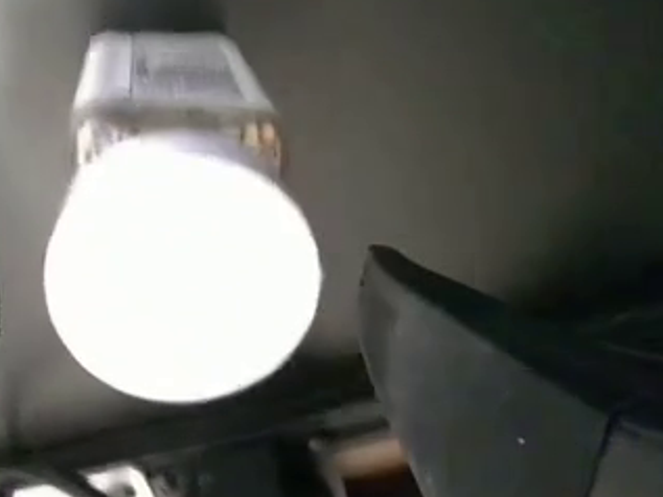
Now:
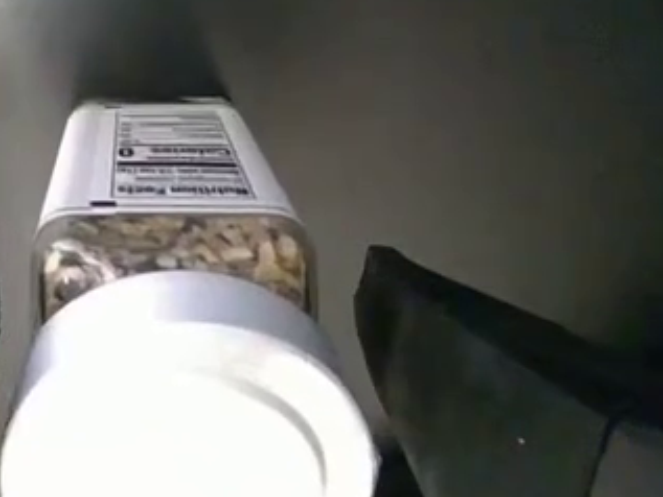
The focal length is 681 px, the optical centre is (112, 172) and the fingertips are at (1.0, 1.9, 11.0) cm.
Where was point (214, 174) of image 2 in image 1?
[214, 84]
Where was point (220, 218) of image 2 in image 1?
[216, 110]
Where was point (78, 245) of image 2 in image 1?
[103, 121]
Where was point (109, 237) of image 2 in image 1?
[127, 117]
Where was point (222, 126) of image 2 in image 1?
[222, 52]
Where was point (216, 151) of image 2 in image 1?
[216, 69]
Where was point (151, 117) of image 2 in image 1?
[162, 45]
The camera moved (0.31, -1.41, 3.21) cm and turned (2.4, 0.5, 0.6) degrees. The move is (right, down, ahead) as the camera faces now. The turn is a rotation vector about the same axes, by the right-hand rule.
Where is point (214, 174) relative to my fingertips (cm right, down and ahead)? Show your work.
Same point in image 1: (214, 84)
Lens distortion: small
Without the rotation = (214, 84) rotated by (-2.4, -0.5, -0.6) degrees = (207, 112)
Shift in y = 112 - 174 = -62 px
Pixels from centre = 112 - 172 = -60 px
Depth = (focal length * move down - pixels from centre * move ahead) / shift = (681 * (-1.41) - (-60) * 3.21) / (-62) = (-960.21 - (-192.6)) / (-62) = -767.61 / (-62) = 12.4 cm
Right of the camera = (x - centre x) * depth / focal length = (214 - 112) * 12.4 / 681 = 1.9 cm
Down from the camera = (y - centre y) * depth / focal length = (174 - 172) * 12.4 / 681 = 0.0 cm
From the fingertips = (right, down, depth) - fingertips = (1.9, 0.0, 12.4) - (1.0, 1.9, 11.0) = (0.9, -1.9, 1.4) cm
Between the fingers? no
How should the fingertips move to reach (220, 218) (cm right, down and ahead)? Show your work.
Same point in image 1: (216, 110)
Lens distortion: small
Without the rotation = (216, 110) rotated by (-2.4, -0.5, -0.6) degrees = (209, 138)
Shift in y = 138 - 218 = -80 px
Pixels from centre = 138 - 172 = -34 px
Depth = (focal length * move down - pixels from centre * move ahead) / shift = (681 * (-1.41) - (-34) * 3.21) / (-80) = (-960.21 - (-109.14)) / (-80) = -851.07 / (-80) = 10.6 cm
Right of the camera = (x - centre x) * depth / focal length = (220 - 112) * 10.6 / 681 = 1.7 cm
Down from the camera = (y - centre y) * depth / focal length = (218 - 172) * 10.6 / 681 = 0.7 cm
From the fingertips = (right, down, depth) - fingertips = (1.7, 0.7, 10.6) - (1.0, 1.9, 11.0) = (0.7, -1.2, -0.4) cm
Between the fingers? maybe
